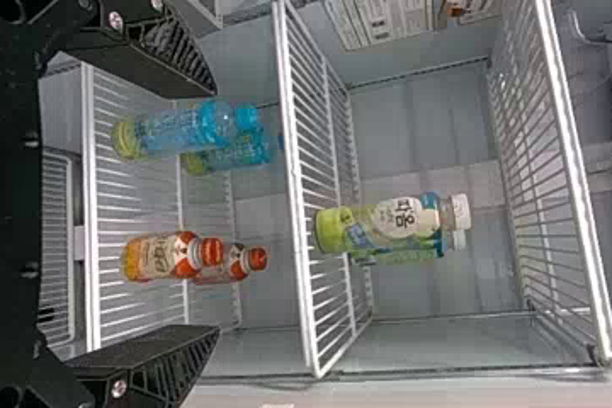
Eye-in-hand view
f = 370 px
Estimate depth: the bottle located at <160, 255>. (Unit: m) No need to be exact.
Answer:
Around 0.48 meters.
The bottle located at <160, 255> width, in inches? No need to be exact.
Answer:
Close to 2 inches.
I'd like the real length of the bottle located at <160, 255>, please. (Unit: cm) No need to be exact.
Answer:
Somewhere around 14 centimeters.
